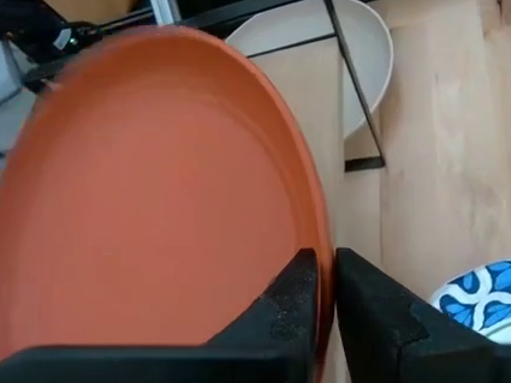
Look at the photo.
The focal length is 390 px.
> gap between jaw tips and the orange plate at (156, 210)? Use a full sentence.
The Euclidean distance from the gripper fingertips to the orange plate is 8.3 cm.
